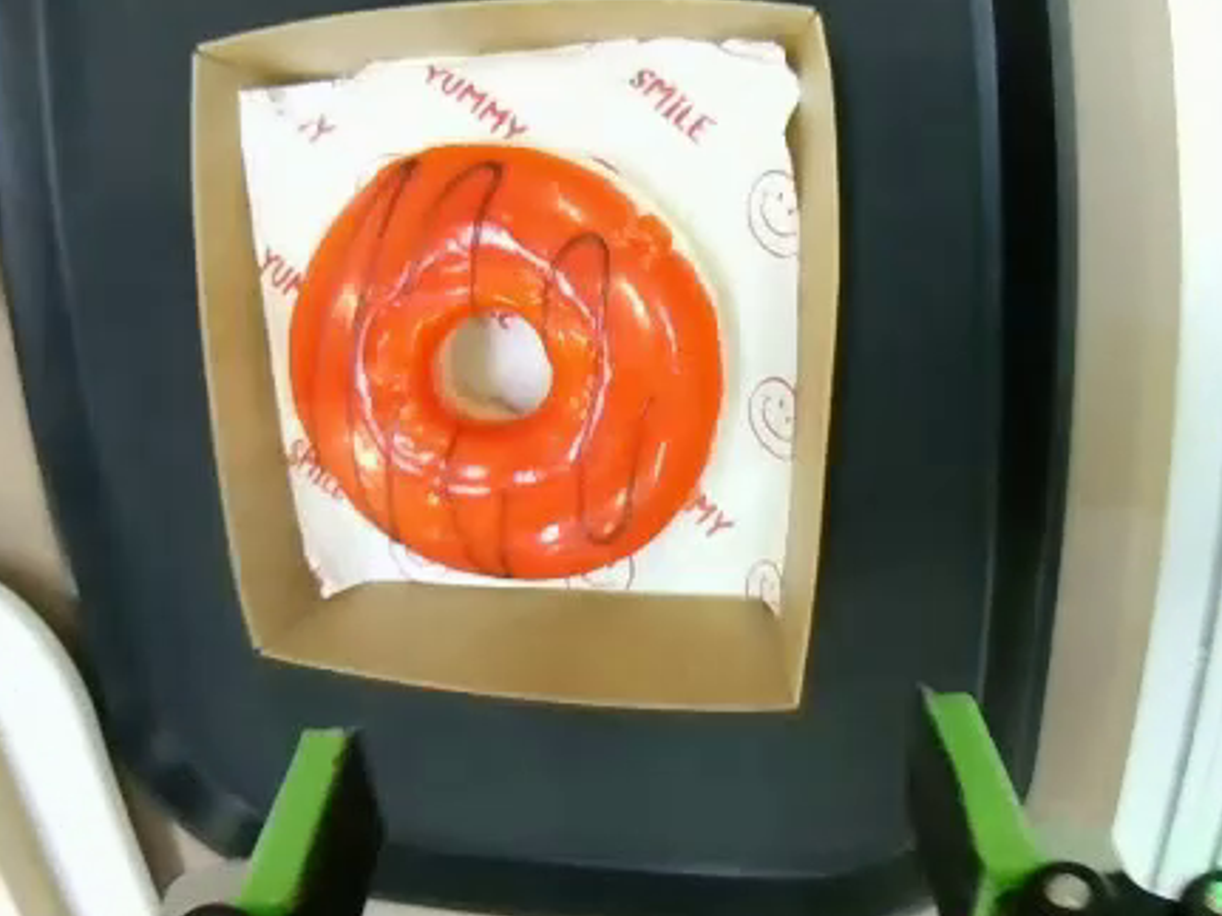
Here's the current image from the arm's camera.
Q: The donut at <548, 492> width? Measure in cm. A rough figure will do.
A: 9 centimeters
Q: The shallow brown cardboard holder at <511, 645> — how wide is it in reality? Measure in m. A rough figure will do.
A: 0.14 meters
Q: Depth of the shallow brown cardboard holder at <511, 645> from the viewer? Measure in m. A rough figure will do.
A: 0.24 meters
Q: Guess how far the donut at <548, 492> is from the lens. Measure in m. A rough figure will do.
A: 0.21 meters
